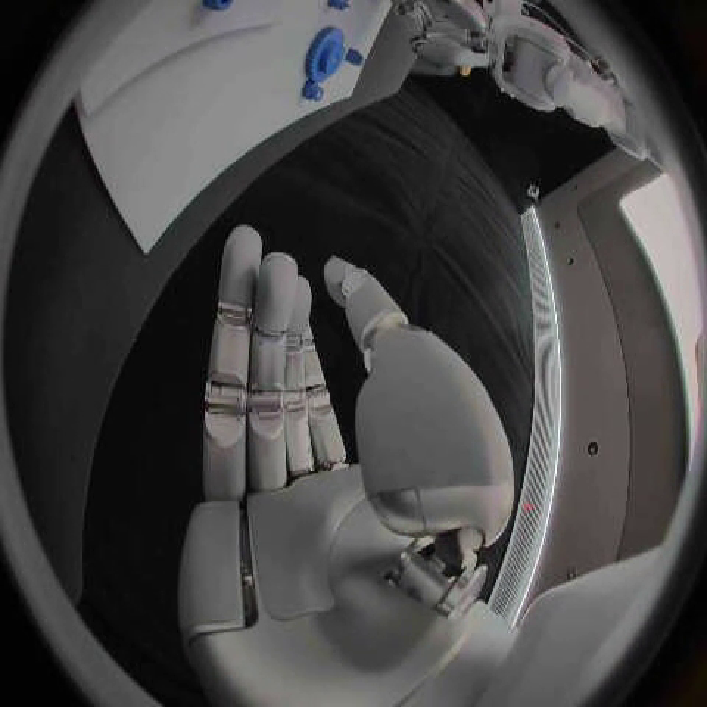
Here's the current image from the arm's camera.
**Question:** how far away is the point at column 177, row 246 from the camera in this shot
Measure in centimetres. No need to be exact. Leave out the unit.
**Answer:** 15

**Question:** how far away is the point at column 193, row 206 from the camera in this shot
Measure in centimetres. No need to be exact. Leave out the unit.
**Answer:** 14

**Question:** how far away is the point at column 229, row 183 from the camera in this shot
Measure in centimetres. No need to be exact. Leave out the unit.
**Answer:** 17

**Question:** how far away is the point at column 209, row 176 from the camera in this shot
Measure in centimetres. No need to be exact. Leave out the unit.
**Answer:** 13

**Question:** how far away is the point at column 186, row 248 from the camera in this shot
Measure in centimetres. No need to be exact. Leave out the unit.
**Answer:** 17

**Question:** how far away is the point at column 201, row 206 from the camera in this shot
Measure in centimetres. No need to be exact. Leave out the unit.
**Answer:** 15

